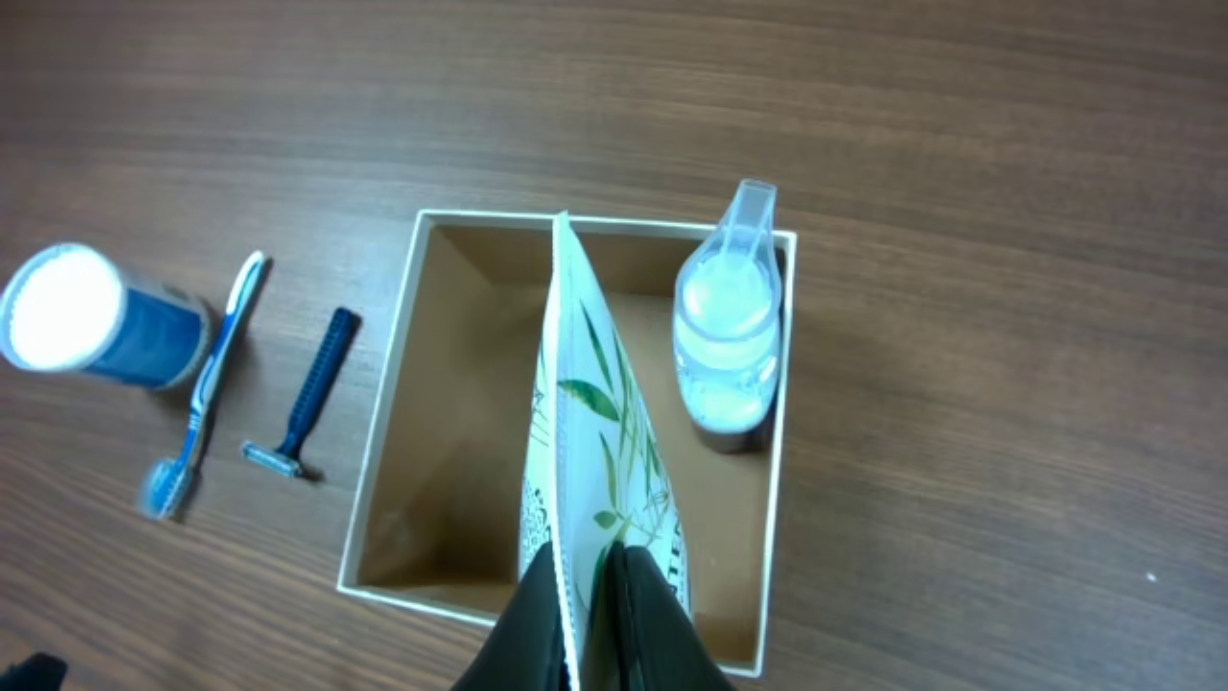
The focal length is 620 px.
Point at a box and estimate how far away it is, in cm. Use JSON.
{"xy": [428, 563], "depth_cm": 34.4}
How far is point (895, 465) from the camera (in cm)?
34.0
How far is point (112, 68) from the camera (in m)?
0.52
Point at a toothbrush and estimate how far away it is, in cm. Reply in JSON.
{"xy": [173, 473], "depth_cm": 40.7}
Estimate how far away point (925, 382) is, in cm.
34.7
